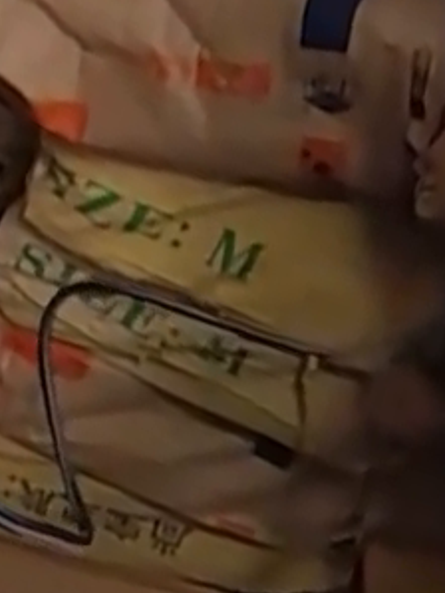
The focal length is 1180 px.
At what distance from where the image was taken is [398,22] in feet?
3.258

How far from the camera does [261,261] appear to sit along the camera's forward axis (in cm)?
116.1

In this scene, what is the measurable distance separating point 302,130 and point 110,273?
28.9 cm

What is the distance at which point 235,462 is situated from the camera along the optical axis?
1351 millimetres

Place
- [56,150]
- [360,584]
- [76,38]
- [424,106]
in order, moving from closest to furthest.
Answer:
[424,106], [76,38], [56,150], [360,584]

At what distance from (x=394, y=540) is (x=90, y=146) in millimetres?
566

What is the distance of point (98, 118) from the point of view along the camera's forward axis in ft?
3.687

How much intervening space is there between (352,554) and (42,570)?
39.5 centimetres

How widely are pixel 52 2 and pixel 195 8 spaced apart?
139 mm

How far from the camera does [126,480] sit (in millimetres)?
1417

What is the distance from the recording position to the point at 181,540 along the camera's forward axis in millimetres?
1428

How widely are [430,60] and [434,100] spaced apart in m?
0.067

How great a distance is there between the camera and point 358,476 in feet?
4.228

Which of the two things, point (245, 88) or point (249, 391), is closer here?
point (245, 88)

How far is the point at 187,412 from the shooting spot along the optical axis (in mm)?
1344

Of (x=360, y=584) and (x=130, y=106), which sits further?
(x=360, y=584)

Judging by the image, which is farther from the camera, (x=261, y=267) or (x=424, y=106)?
(x=261, y=267)

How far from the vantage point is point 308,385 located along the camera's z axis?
121.8cm

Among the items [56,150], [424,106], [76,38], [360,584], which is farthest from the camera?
[360,584]

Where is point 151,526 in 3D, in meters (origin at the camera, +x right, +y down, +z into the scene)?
(-0.085, 0.273, 1.430)

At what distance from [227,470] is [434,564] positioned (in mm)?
251

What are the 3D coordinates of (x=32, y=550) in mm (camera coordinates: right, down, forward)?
(-237, 314, 1487)

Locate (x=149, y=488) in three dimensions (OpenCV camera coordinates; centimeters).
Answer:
(-8.6, 22.5, 140.9)
